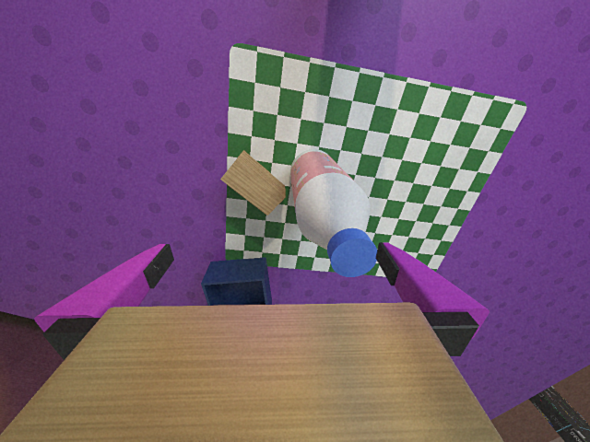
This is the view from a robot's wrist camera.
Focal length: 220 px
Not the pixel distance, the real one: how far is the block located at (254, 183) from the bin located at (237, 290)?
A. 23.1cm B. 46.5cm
A
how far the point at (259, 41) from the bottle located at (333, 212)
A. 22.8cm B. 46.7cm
A
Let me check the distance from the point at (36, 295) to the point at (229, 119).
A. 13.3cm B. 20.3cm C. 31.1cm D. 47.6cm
D
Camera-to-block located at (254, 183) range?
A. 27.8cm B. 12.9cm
A
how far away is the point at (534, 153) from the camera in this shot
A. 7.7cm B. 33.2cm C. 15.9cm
B
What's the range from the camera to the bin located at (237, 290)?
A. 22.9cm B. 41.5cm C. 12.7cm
B
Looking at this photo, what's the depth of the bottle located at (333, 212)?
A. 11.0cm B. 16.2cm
B
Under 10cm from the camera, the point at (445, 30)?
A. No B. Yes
A
